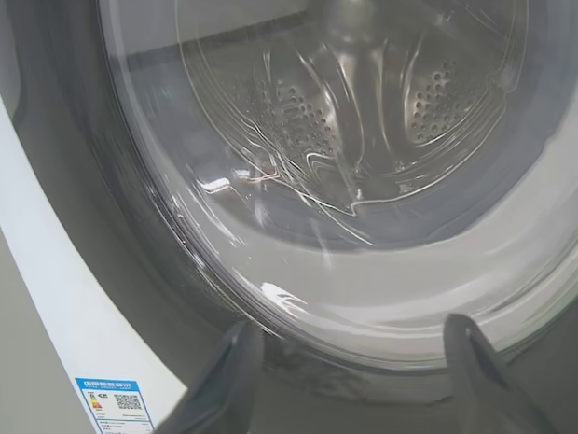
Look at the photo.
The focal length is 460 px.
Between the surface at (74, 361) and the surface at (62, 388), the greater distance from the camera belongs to the surface at (62, 388).
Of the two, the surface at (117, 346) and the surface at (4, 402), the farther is the surface at (4, 402).
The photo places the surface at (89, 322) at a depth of 46.5 cm.
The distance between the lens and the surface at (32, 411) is 63.0 cm.
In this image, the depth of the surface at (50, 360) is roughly 70.3 cm.
